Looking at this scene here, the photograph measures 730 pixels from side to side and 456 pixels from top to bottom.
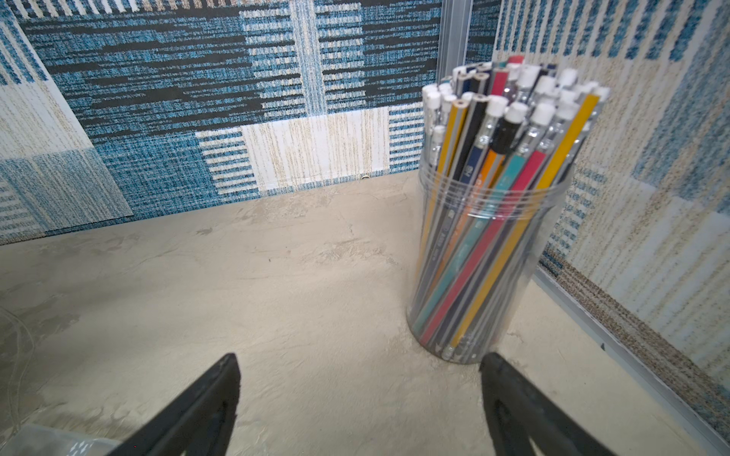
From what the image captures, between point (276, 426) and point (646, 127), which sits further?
point (646, 127)

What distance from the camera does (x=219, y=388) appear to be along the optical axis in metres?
0.081

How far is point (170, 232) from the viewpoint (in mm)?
386

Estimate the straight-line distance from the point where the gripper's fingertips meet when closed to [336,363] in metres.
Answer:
0.139

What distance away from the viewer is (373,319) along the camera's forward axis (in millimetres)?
250

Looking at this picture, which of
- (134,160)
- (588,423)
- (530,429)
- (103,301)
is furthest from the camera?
(134,160)

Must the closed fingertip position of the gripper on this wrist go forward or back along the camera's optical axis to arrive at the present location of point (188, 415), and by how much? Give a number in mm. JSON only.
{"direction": "back", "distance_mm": 27}

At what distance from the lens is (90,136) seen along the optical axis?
0.384 meters

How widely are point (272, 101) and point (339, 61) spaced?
0.126 m

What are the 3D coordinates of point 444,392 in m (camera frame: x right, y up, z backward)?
(0.064, -0.119, -0.197)

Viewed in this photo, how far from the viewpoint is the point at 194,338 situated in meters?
0.245

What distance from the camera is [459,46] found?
421 millimetres

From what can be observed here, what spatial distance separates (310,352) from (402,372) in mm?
81

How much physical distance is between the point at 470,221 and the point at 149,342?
300 mm

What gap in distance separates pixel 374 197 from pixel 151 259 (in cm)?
32.5

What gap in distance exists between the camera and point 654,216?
21.5 cm

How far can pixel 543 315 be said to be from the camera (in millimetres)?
243

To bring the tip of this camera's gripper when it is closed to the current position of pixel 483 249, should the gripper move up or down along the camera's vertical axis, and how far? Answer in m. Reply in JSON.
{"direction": "up", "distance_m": 0.037}

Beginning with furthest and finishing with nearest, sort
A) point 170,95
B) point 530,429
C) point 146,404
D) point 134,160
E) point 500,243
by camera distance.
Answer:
point 134,160, point 170,95, point 146,404, point 500,243, point 530,429

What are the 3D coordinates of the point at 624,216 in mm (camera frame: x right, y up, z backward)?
(244, 8, -237)

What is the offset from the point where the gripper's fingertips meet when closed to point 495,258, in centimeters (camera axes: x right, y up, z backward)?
(7.9, 3.2, -5.8)

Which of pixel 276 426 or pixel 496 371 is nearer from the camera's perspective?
pixel 496 371

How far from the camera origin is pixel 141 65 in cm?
36.0

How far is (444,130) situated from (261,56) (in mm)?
376

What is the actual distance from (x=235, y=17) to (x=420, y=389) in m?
0.479

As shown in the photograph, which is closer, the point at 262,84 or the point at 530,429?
the point at 530,429

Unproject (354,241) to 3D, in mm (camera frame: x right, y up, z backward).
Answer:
(-8, -20, -346)
